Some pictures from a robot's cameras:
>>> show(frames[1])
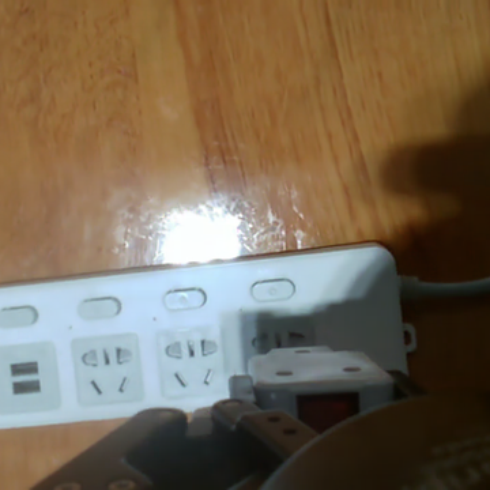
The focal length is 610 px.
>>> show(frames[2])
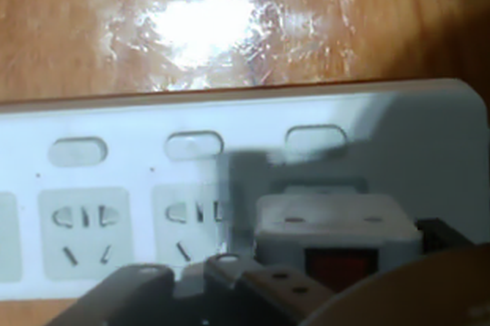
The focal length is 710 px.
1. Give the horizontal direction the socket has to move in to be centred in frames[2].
right
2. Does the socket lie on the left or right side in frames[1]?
left
